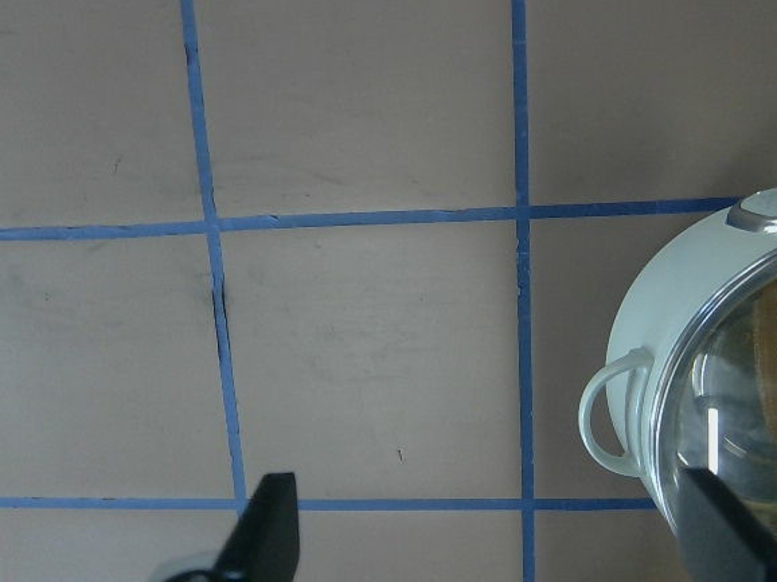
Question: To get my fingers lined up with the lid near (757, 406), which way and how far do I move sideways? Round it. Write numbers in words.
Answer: right eight inches

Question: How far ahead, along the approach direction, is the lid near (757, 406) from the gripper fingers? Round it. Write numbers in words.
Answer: eleven inches

